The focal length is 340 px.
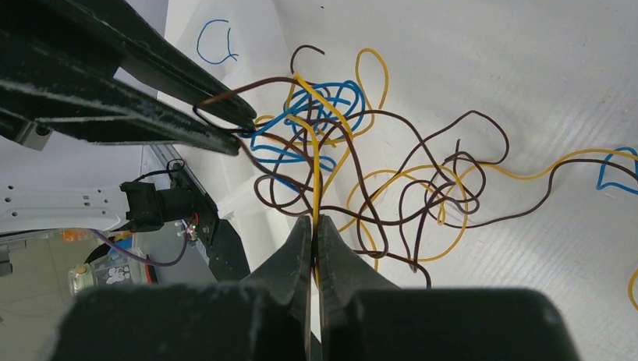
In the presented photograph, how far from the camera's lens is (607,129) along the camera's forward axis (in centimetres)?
20.7

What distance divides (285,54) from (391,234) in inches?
9.79

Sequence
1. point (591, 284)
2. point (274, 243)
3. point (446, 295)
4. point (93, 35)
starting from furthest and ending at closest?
point (274, 243)
point (591, 284)
point (93, 35)
point (446, 295)

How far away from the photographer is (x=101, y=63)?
0.128 m

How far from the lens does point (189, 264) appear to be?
71.6cm

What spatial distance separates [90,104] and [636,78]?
27.9 centimetres

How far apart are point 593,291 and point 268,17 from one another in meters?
0.414

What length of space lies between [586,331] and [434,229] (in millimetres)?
123

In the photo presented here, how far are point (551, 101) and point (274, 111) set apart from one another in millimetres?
245

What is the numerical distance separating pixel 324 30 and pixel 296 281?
0.351m

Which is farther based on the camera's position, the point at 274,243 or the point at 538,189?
the point at 274,243

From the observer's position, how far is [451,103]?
27.7 centimetres

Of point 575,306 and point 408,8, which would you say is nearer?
point 575,306

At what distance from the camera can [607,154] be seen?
0.209m

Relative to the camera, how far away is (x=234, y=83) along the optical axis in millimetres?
368

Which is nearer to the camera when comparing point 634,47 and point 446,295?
point 446,295

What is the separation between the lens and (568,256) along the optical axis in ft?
0.752

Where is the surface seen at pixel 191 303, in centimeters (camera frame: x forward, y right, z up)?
(3.1, -1.2, -1.2)

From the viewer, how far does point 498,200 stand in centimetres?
25.8

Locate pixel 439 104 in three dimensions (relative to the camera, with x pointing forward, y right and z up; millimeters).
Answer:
(285, 102, 65)

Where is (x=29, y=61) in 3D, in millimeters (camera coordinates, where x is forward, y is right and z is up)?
(100, -88, 36)

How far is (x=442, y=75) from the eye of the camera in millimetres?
280

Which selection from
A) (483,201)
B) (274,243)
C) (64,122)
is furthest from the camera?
(274,243)
